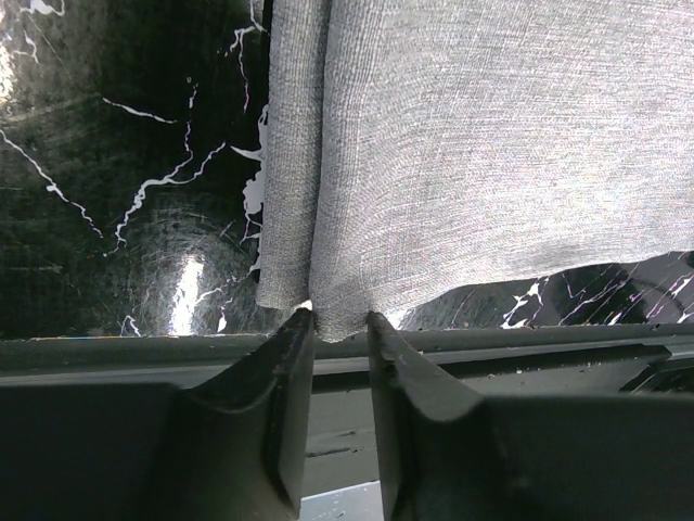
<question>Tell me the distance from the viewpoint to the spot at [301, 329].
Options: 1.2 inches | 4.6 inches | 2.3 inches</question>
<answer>4.6 inches</answer>
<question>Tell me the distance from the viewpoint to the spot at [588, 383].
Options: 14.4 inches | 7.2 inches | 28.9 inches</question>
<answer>14.4 inches</answer>
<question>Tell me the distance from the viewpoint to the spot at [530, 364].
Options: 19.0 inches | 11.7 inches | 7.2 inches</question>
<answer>11.7 inches</answer>
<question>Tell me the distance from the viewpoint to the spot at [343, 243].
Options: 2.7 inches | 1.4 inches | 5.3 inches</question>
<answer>5.3 inches</answer>
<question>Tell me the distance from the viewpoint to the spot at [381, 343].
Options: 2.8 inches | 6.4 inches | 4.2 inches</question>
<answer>4.2 inches</answer>
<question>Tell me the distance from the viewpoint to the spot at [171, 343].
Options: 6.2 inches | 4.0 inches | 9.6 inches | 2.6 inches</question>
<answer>6.2 inches</answer>
